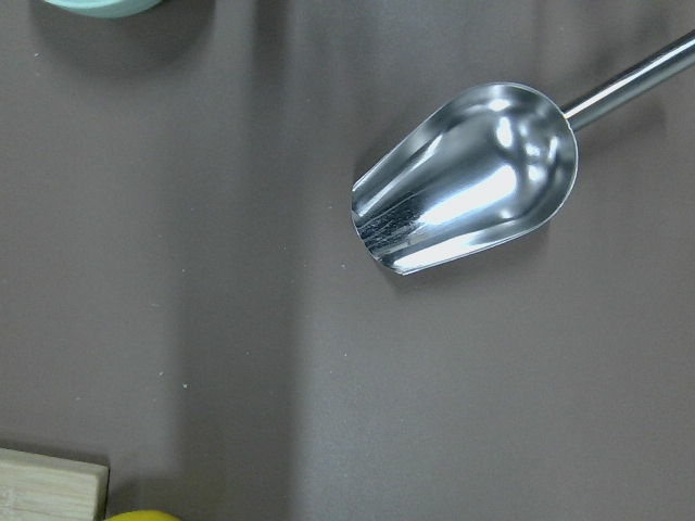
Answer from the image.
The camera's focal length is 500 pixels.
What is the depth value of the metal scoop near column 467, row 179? 33.2cm, roughly.
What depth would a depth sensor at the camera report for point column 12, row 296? It's 36.5cm away.
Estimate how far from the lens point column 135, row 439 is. About 36.5cm from the camera.
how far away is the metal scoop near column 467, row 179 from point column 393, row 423 roughly 17.9cm
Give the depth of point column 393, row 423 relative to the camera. Point column 393, row 423 sits about 36.0cm away.
